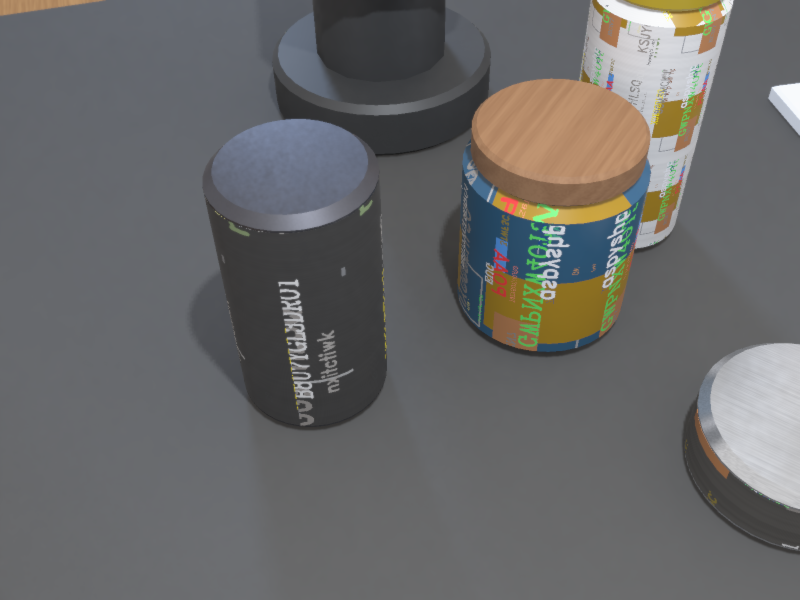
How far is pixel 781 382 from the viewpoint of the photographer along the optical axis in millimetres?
375

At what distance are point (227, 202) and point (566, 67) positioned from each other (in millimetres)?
352

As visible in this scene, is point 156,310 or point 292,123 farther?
point 156,310

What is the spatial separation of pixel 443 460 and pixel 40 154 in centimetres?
32.3

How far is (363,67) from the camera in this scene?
1.746 feet

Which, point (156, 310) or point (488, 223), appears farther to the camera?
point (156, 310)

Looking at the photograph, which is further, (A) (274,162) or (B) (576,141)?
(B) (576,141)

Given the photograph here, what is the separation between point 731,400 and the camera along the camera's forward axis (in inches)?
14.54

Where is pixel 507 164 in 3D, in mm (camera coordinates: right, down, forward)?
(43, -54, 368)

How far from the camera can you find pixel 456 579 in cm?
35.5

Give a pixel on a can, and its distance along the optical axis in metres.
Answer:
(302, 267), 0.333 metres

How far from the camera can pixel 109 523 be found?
374 millimetres

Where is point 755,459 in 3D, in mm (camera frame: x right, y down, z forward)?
(135, 61, 350)

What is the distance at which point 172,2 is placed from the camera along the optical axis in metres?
0.680

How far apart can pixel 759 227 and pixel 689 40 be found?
145 millimetres

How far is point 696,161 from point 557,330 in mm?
183

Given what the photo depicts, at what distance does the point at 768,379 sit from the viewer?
0.377 m

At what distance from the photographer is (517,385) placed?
1.382ft
